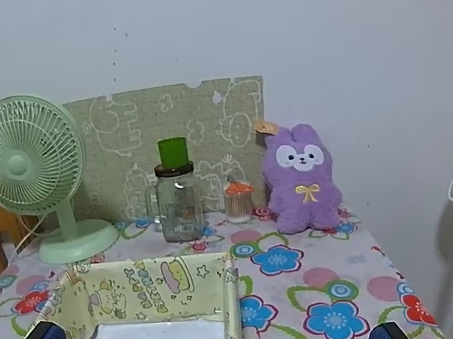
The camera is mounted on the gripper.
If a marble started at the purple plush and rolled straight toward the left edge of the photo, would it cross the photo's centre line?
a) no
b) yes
b
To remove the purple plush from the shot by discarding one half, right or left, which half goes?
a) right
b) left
a
